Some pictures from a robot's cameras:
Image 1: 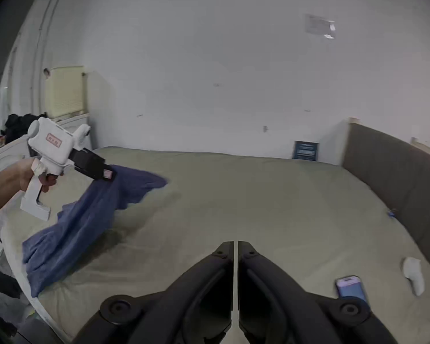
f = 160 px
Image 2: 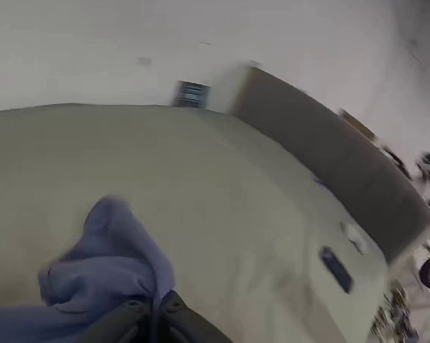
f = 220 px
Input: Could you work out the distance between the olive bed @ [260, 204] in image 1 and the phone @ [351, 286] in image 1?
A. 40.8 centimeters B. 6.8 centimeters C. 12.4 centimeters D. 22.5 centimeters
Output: A. 40.8 centimeters
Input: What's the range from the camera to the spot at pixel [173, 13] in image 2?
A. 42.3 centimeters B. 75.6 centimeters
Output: B. 75.6 centimeters
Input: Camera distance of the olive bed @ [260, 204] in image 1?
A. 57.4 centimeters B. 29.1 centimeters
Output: A. 57.4 centimeters
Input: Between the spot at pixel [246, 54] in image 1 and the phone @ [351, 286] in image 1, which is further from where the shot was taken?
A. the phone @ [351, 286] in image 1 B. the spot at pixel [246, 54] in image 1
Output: B. the spot at pixel [246, 54] in image 1
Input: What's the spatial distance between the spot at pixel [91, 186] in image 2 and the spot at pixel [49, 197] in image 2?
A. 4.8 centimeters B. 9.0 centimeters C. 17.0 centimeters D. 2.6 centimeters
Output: B. 9.0 centimeters
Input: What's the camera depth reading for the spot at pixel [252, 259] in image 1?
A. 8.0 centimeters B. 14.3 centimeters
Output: A. 8.0 centimeters
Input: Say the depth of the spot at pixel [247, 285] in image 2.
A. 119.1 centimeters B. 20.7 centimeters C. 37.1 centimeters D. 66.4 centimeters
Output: C. 37.1 centimeters
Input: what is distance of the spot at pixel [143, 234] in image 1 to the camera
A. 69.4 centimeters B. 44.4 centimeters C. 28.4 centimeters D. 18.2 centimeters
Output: B. 44.4 centimeters
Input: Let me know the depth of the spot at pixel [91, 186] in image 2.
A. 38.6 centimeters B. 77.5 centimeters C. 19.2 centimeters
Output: A. 38.6 centimeters
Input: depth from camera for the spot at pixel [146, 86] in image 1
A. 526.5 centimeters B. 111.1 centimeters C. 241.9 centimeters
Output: B. 111.1 centimeters
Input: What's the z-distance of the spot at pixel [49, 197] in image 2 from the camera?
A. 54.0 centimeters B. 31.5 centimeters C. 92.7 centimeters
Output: B. 31.5 centimeters
